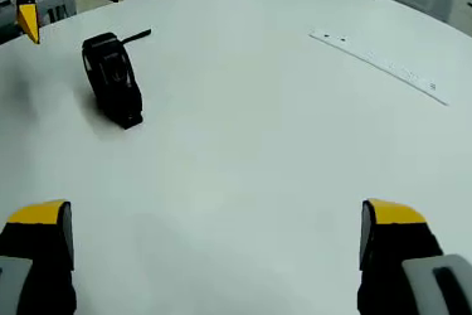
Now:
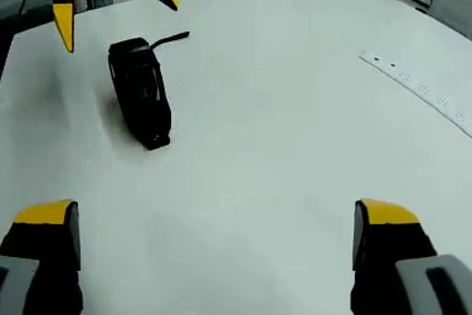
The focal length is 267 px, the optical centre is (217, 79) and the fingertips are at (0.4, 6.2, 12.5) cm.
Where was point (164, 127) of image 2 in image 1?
[136, 109]
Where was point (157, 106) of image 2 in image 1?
[129, 92]
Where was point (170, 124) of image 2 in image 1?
[142, 107]
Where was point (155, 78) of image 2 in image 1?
[125, 64]
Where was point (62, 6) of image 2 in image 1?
[27, 6]
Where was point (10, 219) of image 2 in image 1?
[4, 220]
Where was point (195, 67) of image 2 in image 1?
[160, 60]
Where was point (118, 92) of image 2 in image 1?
[94, 85]
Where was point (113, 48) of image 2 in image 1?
[86, 43]
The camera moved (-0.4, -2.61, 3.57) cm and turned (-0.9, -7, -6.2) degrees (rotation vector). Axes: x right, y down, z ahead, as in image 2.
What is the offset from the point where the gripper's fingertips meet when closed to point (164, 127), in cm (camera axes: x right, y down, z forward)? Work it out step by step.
Match in image 1: (136, 109)
Lens distortion: small
Without the rotation = (136, 109) rotated by (0.9, 7, 6.2) degrees = (168, 97)
Shift in y = 97 − 127 = -30 px
Pixels from centre = 97 − 79 = 18 px
Depth = (focal length × move down − pixels from centre × move ahead) / shift = (267 × (-2.61) − 18 × 3.57) / (-30) = (-696.87 − 64.26) / (-30) = -761.13 / (-30) = 25.4 cm
Right of the camera = (x − centre x) × depth / focal length = (164 − 217) × 25.4 / 267 = -5.0 cm
Down from the camera = (y − centre y) × depth / focal length = (127 − 79) × 25.4 / 267 = 4.6 cm
Offset = (right, down, depth) − fingertips = (-5.0, 4.6, 25.4) − (0.4, 6.2, 12.5) = (-5.4, -1.6, 12.9) cm
Between the fingers? no
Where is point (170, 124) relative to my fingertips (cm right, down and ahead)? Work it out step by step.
Match in image 1: (142, 107)
Lens distortion: small
Without the rotation = (142, 107) rotated by (0.9, 7, 6.2) degrees = (174, 96)
Shift in y = 96 − 124 = -28 px
Pixels from centre = 96 − 79 = 17 px
Depth = (focal length × move down − pixels from centre × move ahead) / shift = (267 × (-2.61) − 17 × 3.57) / (-28) = (-696.87 − 60.69) / (-28) = -757.56 / (-28) = 27.1 cm
Right of the camera = (x − centre x) × depth / focal length = (170 − 217) × 27.1 / 267 = -4.8 cm
Down from the camera = (y − centre y) × depth / focal length = (124 − 79) × 27.1 / 267 = 4.6 cm
Offset = (right, down, depth) − fingertips = (-4.8, 4.6, 27.1) − (0.4, 6.2, 12.5) = (-5.2, -1.6, 14.6) cm
Between the fingers? no
